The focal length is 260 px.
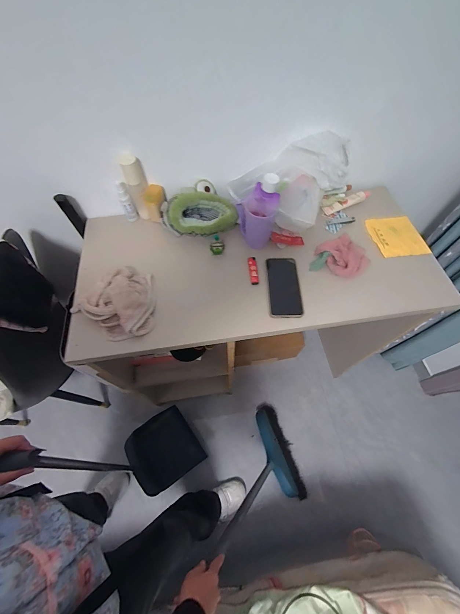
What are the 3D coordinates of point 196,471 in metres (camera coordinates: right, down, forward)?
(-0.141, 0.689, 1.070)

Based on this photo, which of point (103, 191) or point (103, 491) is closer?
point (103, 191)

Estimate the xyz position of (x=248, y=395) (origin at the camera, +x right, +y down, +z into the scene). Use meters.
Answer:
(0.085, 0.412, 1.191)

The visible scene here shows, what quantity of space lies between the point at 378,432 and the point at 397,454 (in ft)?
0.317

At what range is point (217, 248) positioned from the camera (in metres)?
0.641

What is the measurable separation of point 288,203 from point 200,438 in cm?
101.7

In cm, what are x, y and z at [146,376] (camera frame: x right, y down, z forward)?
(-27.3, 23.0, 83.9)

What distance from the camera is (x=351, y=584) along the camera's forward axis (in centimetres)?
61.0

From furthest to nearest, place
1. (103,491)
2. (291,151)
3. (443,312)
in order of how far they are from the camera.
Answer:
1. (103,491)
2. (443,312)
3. (291,151)

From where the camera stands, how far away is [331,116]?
0.625 meters

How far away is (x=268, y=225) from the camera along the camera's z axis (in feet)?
2.096

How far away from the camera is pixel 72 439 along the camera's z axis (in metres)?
1.154

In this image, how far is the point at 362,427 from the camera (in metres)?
1.144

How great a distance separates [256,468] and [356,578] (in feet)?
1.475

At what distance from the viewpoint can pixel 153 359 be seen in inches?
33.32

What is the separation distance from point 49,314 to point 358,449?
125.9 centimetres

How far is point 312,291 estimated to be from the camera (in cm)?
59.9

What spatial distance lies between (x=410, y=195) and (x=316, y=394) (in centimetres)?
87.7

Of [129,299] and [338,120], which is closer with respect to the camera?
[129,299]

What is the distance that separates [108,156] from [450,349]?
1.357 meters

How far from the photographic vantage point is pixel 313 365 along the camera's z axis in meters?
1.246

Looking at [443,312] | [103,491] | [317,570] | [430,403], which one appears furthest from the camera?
[430,403]

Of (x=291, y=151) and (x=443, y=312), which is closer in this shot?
(x=291, y=151)
